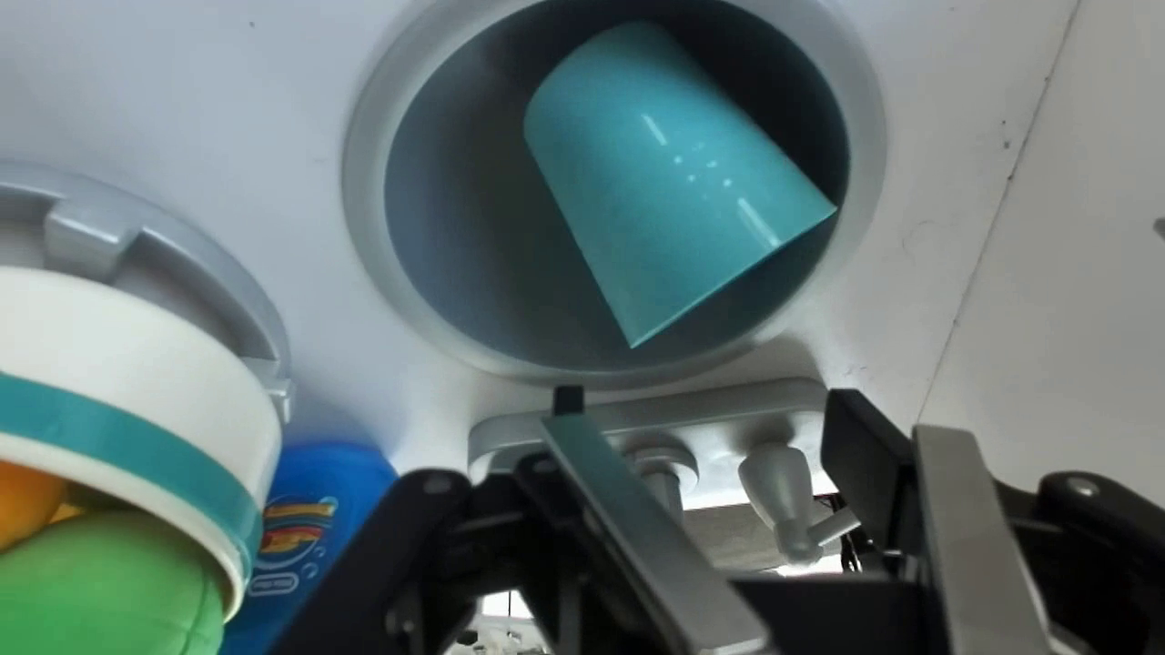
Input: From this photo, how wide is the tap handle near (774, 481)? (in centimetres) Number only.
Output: 2.3
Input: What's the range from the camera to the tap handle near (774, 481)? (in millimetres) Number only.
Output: 268
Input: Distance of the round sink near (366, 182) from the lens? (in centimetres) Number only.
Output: 19.4
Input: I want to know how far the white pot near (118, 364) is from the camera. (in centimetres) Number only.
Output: 16.9
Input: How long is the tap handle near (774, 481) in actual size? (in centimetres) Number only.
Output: 4.8
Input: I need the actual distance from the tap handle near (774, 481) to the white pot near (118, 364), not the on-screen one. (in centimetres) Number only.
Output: 22.4
